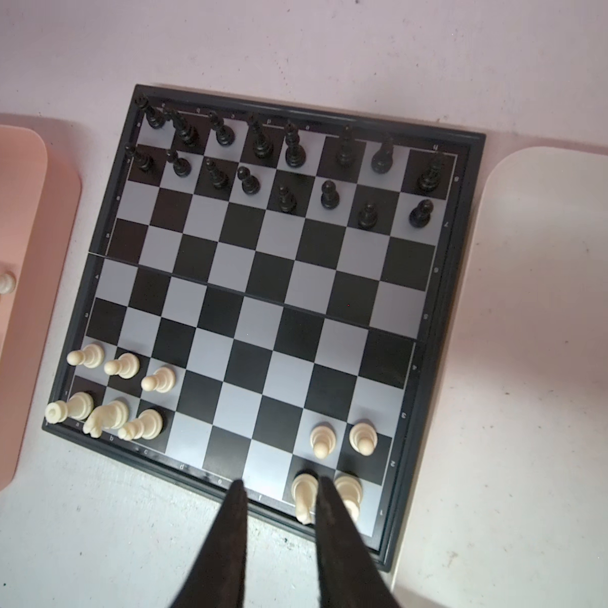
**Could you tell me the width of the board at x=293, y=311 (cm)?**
It's about 24.7 centimetres across.

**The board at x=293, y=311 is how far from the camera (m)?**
It's about 0.220 metres away.

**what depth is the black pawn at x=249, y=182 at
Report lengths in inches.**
8.9 inches.

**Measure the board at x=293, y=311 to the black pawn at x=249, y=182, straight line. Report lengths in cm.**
That's roughly 8.4 centimetres.

